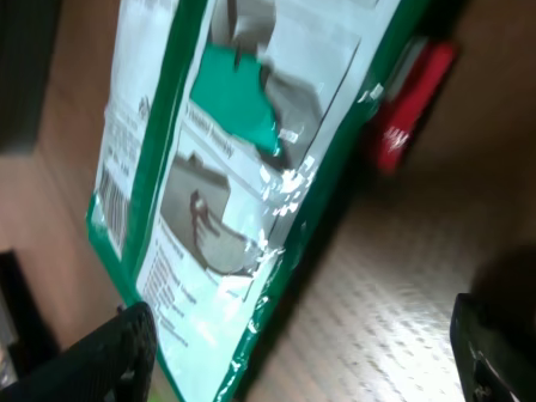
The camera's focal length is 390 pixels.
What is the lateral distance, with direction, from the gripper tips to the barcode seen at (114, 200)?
87 mm left

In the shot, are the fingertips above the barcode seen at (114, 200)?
no

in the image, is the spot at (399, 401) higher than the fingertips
no

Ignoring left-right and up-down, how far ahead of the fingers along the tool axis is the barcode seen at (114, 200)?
93 mm

